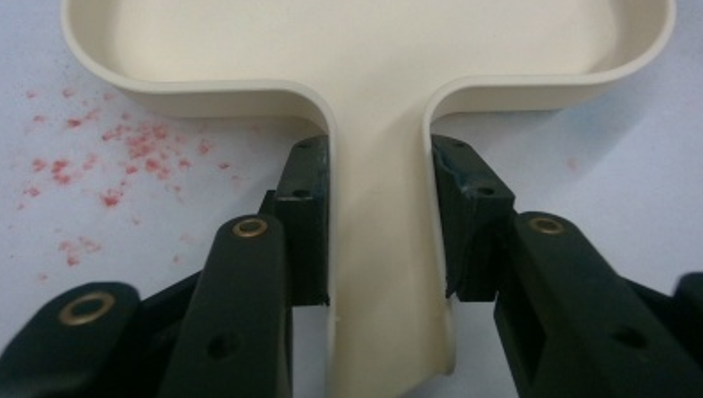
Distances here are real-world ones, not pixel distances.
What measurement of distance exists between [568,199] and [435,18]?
0.072 metres

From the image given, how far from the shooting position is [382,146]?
0.107 meters

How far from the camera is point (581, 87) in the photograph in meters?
0.095

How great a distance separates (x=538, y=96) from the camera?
10.0 centimetres

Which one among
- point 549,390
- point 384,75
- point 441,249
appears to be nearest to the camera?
point 549,390

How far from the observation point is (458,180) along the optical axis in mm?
80

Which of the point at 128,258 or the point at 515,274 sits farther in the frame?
the point at 128,258

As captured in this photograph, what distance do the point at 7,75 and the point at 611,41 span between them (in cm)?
19.8

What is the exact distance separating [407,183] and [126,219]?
89 millimetres

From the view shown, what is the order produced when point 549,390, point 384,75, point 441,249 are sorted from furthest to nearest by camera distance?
point 384,75 → point 441,249 → point 549,390

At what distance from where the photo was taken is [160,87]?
92 mm

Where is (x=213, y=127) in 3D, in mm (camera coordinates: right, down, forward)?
(-46, -24, 129)

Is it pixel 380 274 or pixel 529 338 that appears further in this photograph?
pixel 380 274

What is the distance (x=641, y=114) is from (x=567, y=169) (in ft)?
0.112

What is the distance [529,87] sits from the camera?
9.5 cm

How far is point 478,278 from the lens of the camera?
7.8 centimetres

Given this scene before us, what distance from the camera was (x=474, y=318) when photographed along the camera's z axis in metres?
0.111

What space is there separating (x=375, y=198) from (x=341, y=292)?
0.026 metres

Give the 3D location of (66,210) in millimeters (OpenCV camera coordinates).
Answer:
(-91, 4, 124)

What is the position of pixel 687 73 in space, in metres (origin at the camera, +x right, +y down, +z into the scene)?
(0.117, -0.044, 0.131)

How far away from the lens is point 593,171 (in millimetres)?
124

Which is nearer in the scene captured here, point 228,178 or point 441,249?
point 441,249
